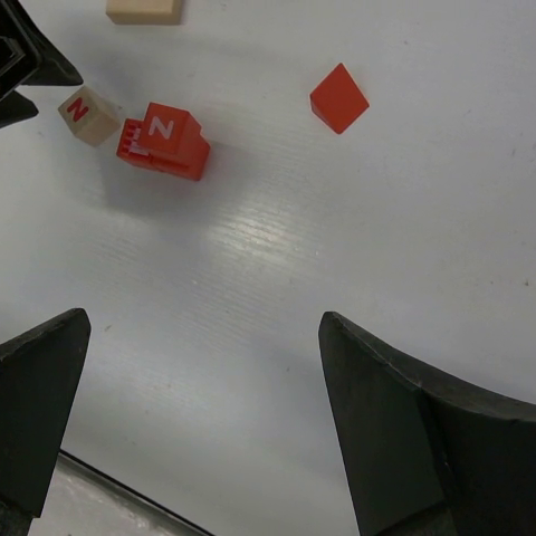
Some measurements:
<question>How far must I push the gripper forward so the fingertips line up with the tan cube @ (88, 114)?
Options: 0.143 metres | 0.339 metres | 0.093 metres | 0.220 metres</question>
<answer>0.220 metres</answer>
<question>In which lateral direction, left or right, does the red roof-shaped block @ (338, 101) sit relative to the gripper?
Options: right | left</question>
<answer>right</answer>
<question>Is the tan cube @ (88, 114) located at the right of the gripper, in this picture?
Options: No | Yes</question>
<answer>No</answer>
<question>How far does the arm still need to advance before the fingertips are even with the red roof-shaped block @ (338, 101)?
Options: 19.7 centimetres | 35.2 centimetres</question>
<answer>19.7 centimetres</answer>
